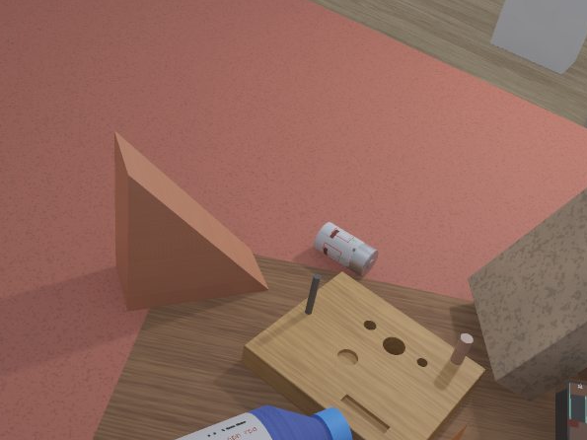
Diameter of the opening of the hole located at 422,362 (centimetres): 0.8
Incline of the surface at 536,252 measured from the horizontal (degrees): 60
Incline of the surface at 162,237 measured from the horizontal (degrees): 90
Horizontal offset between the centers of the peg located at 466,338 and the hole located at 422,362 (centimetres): 2.8
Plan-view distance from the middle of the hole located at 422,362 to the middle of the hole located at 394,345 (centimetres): 2.4
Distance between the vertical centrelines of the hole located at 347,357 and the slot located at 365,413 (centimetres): 4.8
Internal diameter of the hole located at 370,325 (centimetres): 1.0
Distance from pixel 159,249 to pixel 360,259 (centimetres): 17.0
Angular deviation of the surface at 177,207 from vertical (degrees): 41
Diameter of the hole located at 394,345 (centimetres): 1.7
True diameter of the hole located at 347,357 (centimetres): 1.5
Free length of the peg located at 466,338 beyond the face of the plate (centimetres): 2.5
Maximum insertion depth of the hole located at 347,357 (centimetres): 0.4
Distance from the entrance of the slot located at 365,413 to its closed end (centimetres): 0.4
